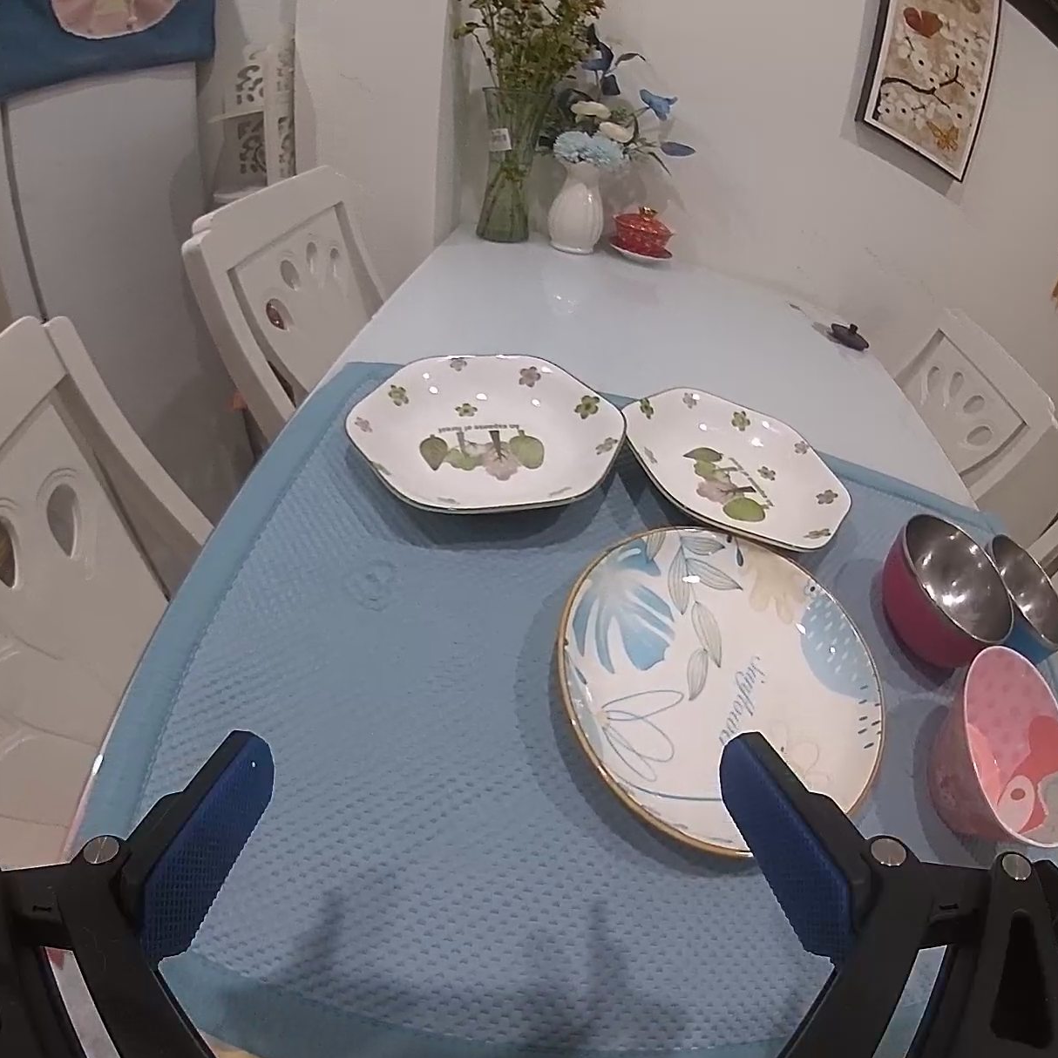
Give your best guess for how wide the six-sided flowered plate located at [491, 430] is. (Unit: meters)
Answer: It measures about 0.19 meters.
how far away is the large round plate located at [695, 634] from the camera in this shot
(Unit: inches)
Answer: 12 inches from the camera.
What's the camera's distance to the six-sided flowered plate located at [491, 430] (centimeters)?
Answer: About 39 centimeters from the camera.
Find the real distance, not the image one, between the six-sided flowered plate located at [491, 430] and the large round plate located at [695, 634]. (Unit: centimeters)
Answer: About 21 centimeters apart.
